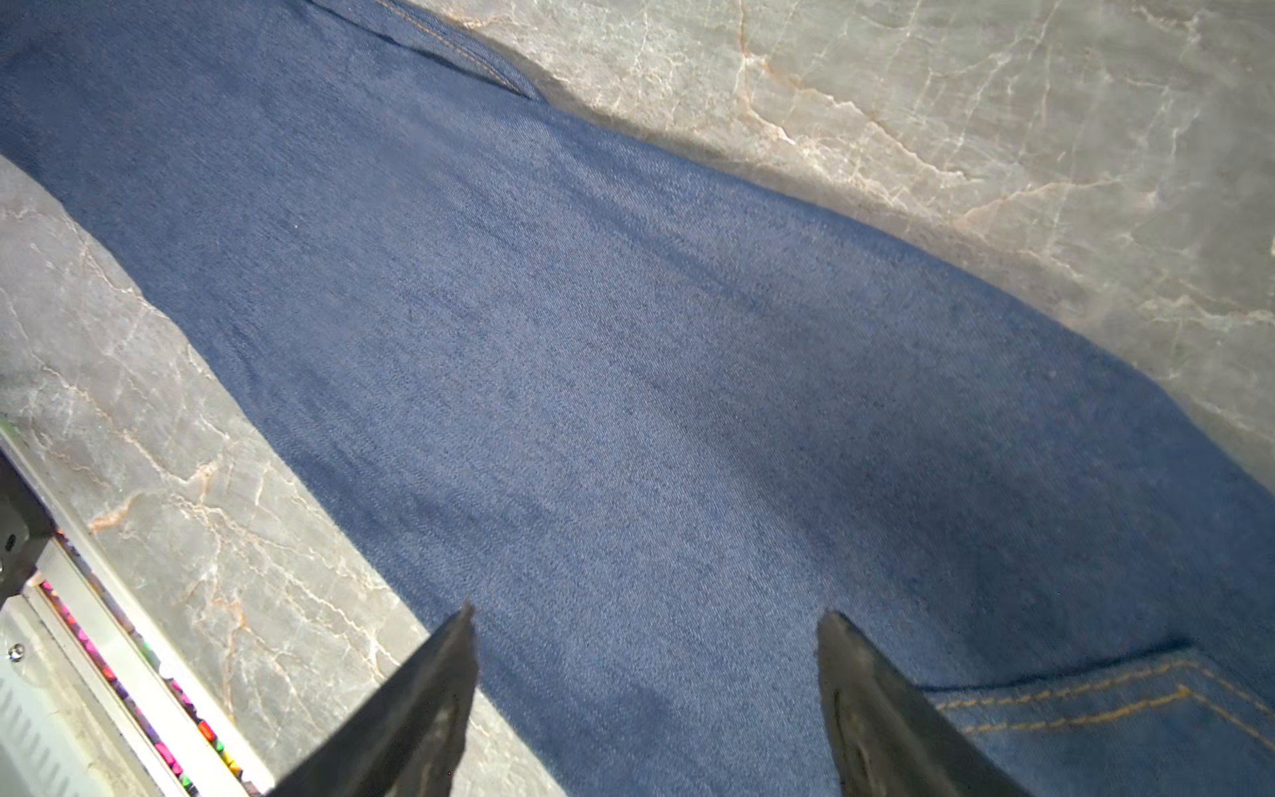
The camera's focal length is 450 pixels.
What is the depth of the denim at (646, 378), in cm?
18.4
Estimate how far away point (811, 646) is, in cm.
16.9
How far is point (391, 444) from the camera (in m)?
0.215
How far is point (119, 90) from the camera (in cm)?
26.9
